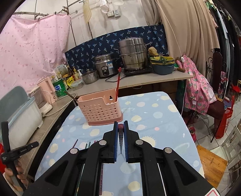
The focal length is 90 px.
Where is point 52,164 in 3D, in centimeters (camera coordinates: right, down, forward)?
(-31.2, 28.6, 26.4)

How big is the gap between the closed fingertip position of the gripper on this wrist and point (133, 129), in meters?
0.261

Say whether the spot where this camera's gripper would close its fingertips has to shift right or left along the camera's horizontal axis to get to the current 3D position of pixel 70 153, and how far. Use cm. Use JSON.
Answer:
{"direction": "left", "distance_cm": 4.0}

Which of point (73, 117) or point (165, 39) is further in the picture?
point (165, 39)

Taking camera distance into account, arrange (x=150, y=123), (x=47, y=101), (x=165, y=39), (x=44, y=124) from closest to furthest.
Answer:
(x=150, y=123), (x=44, y=124), (x=47, y=101), (x=165, y=39)

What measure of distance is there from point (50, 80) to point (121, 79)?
65.8cm

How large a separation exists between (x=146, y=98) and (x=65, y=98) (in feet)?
2.206

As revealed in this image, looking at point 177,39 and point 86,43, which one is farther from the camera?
point 86,43

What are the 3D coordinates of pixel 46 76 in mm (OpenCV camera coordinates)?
(-847, -280, 786)

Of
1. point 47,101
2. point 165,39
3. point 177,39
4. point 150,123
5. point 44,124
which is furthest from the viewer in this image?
point 165,39

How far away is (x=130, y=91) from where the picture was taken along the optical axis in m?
0.789

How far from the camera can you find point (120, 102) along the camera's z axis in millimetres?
586

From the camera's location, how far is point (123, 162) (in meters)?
0.259

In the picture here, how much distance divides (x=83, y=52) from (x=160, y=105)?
119.1 centimetres

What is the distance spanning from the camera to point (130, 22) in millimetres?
941

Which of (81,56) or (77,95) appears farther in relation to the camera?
(81,56)

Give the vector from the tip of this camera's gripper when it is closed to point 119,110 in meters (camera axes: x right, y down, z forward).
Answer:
(-0.007, 0.004, 0.292)

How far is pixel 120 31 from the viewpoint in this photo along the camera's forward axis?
93.3 centimetres

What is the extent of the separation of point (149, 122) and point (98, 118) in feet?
0.763

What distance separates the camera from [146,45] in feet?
3.107

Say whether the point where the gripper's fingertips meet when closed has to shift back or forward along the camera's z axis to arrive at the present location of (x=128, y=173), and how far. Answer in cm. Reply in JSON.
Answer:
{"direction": "forward", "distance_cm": 9.3}

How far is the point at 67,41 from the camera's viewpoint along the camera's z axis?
105.3 centimetres

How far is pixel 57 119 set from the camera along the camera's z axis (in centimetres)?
49.3

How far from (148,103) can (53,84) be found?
2.827ft

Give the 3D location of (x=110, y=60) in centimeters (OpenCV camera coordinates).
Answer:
(-11.8, -44.1, 92.8)

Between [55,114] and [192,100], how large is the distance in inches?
46.25

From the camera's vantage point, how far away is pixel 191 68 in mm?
734
